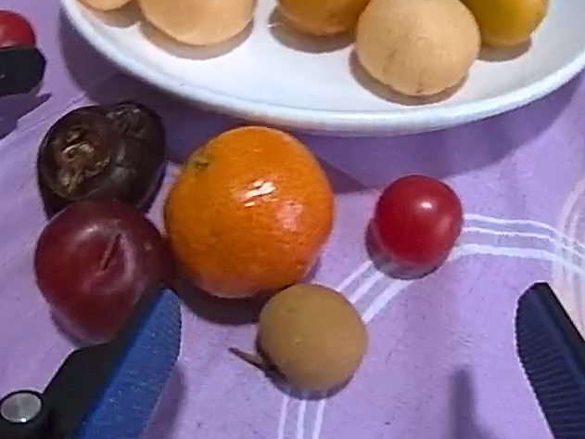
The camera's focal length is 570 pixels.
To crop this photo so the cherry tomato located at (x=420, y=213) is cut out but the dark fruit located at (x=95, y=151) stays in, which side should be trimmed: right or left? Right.
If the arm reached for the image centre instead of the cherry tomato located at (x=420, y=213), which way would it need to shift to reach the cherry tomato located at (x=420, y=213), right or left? Right.
